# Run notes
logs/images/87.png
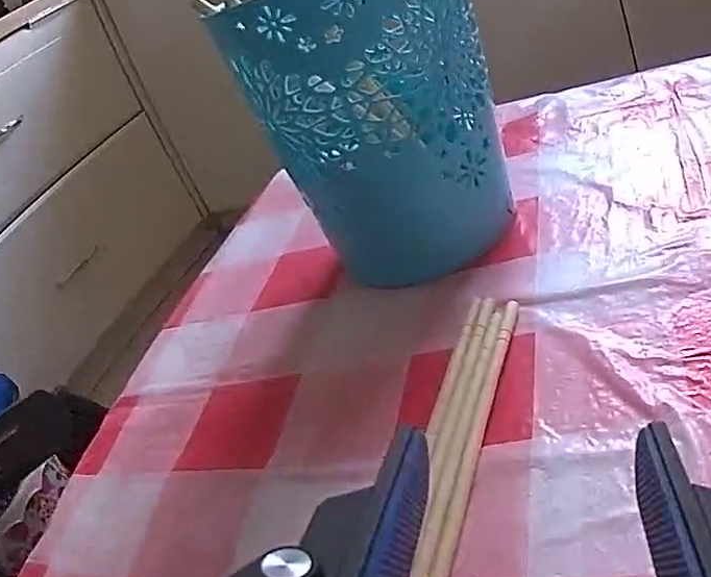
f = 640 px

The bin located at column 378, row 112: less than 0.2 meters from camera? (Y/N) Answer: N.
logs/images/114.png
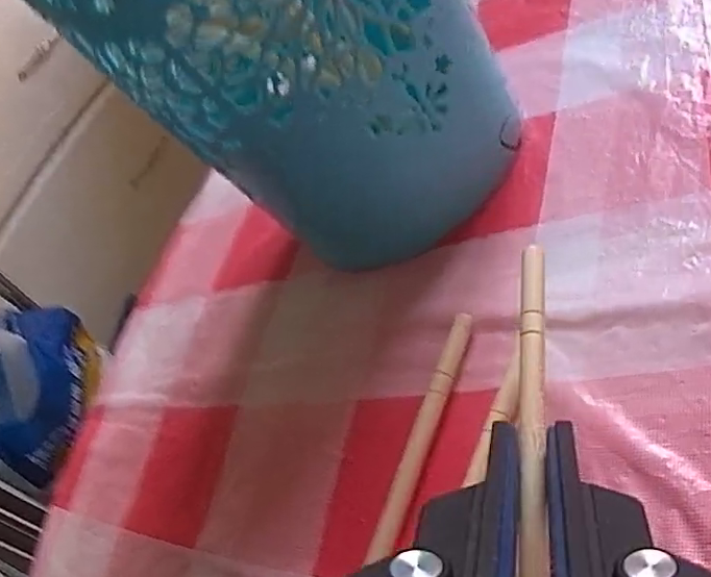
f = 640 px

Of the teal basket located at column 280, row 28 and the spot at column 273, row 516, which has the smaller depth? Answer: The teal basket located at column 280, row 28.
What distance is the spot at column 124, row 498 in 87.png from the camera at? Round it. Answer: Roughly 0.28 meters.
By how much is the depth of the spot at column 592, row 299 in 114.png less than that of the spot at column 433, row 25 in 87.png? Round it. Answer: 0.09 meters.
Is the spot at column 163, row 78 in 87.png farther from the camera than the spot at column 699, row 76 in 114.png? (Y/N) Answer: Y.
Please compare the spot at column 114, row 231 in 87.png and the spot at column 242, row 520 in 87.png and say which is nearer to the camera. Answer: The spot at column 242, row 520 in 87.png.
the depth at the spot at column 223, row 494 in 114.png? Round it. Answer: Roughly 0.21 meters.
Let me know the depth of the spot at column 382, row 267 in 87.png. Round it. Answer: Roughly 0.32 meters.
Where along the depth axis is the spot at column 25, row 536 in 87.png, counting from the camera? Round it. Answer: Roughly 0.69 meters.
